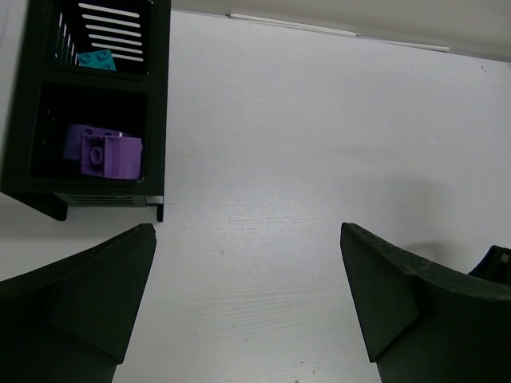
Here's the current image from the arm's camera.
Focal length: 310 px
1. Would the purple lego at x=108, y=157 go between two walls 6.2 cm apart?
yes
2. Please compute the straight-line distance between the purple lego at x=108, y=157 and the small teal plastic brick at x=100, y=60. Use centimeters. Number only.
14.3
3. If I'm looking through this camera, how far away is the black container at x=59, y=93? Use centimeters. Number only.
24.4
